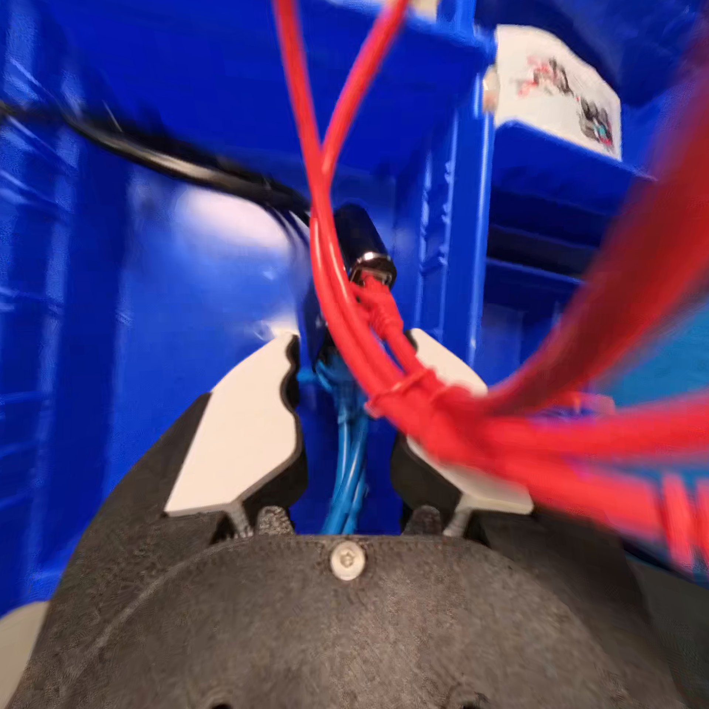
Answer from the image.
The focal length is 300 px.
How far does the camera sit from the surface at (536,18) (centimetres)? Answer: 27.8 cm
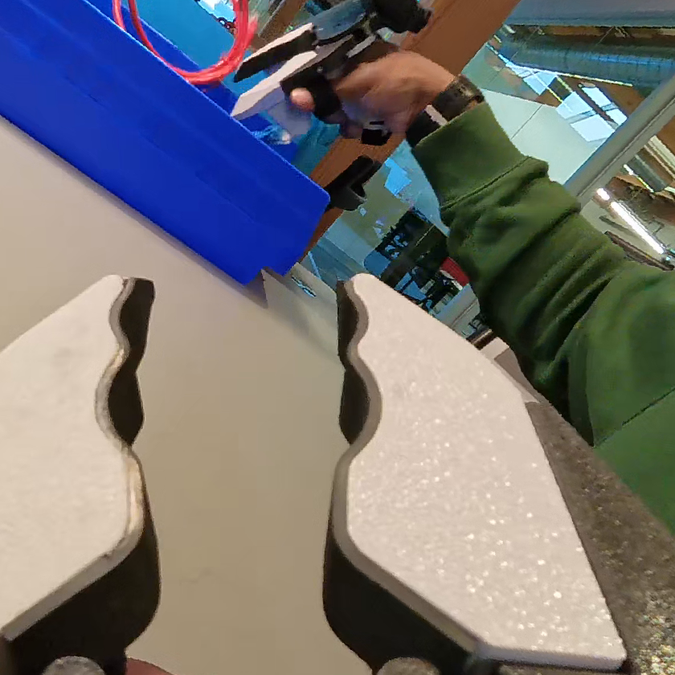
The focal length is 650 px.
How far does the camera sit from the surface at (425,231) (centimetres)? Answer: 489.8 cm
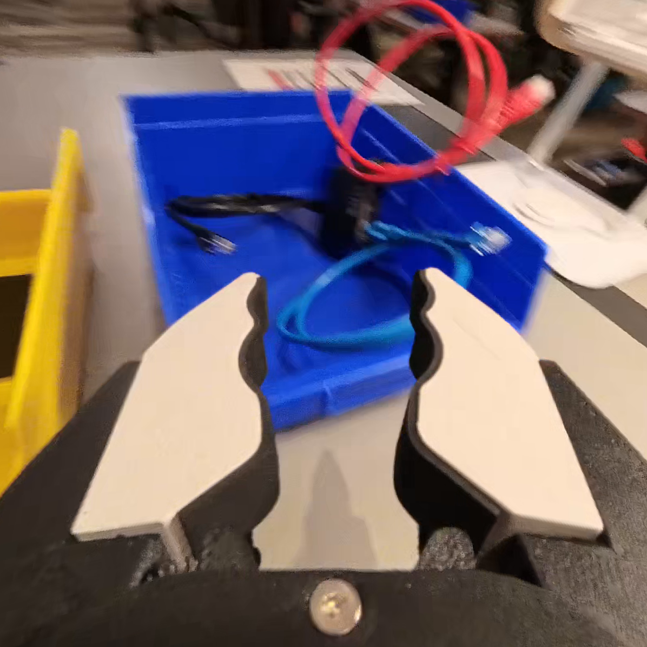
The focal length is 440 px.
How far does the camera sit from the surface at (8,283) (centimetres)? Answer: 32.3 cm
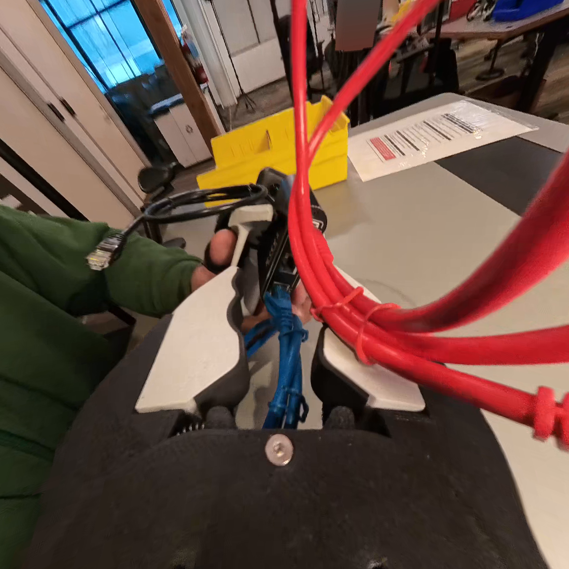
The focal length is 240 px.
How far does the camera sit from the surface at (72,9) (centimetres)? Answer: 369.3 cm
